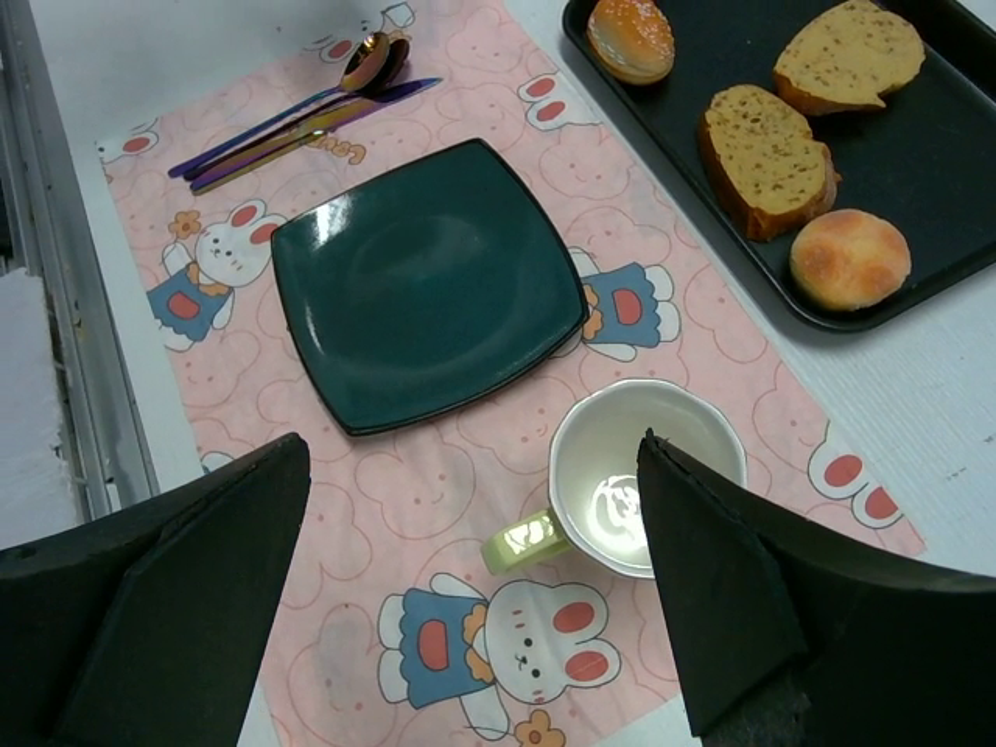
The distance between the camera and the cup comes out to 27.7 centimeters.
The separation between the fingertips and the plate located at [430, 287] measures 27.1 centimeters.
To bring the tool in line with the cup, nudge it right.
